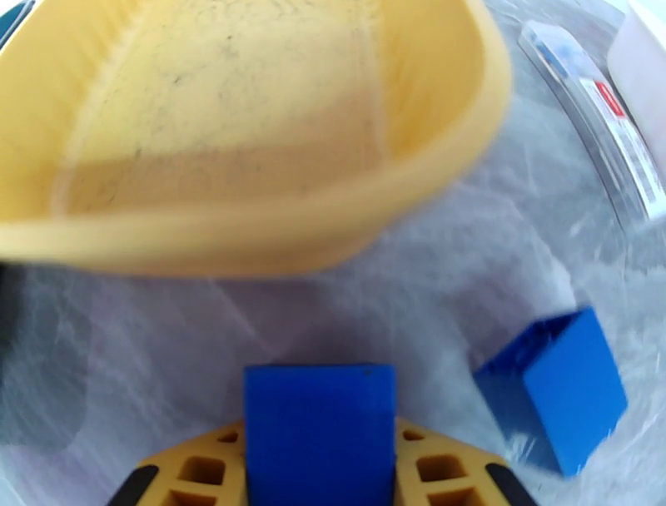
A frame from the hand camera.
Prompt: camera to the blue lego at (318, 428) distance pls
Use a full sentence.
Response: The blue lego at (318, 428) sits 0.06 meters from the camera.

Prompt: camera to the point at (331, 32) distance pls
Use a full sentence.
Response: The point at (331, 32) sits 0.13 meters from the camera.

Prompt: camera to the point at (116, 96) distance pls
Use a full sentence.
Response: The point at (116, 96) sits 0.13 meters from the camera.

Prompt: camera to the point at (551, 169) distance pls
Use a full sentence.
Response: The point at (551, 169) sits 0.12 meters from the camera.

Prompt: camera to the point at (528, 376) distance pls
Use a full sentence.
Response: The point at (528, 376) sits 0.07 meters from the camera.

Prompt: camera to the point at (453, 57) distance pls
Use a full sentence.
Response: The point at (453, 57) sits 0.07 meters from the camera.

